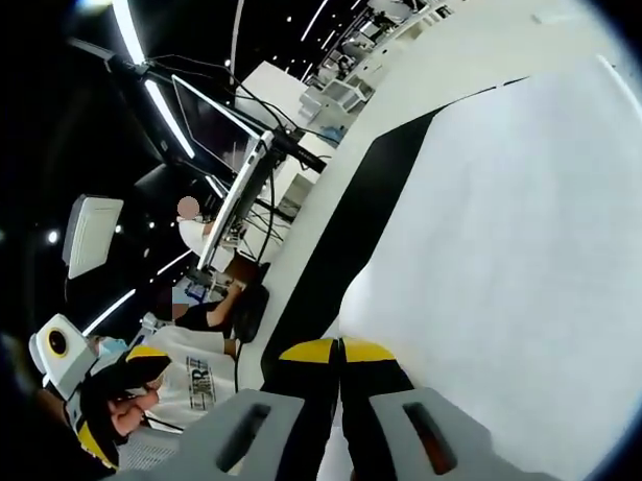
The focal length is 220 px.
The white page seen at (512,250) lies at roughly 6 cm from the camera.
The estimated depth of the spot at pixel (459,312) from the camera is 7 cm.
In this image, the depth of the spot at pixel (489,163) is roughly 9 cm.
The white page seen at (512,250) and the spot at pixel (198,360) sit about 71 cm from each other.
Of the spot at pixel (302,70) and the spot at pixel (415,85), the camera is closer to the spot at pixel (415,85).
